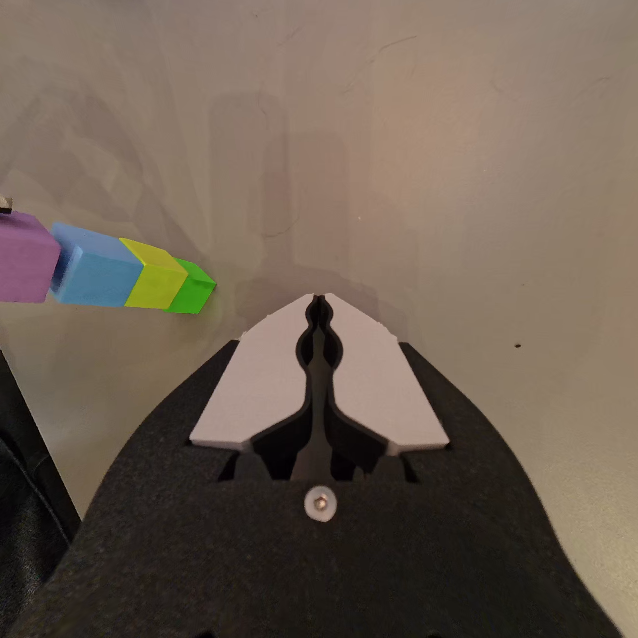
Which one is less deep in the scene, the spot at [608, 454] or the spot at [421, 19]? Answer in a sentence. In this photo, of the spot at [608, 454] and the spot at [421, 19], the one closer to the camera is the spot at [608, 454].
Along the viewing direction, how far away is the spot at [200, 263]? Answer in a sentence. Seen from the camera, the spot at [200, 263] lies at a depth of 18.2 centimeters.
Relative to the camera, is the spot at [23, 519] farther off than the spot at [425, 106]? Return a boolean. True
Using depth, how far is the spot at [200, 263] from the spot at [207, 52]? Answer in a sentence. The straight-line distance between the spot at [200, 263] and the spot at [207, 52] is 14.8 centimeters.
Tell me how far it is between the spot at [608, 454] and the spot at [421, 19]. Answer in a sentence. The distance separating the spot at [608, 454] and the spot at [421, 19] is roughly 21.0 centimeters.
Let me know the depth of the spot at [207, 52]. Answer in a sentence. From the viewpoint of this photo, the spot at [207, 52] is 18.6 centimeters away.
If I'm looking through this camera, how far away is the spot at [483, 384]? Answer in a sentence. From where the picture was taken, the spot at [483, 384] is about 11.6 centimeters away.
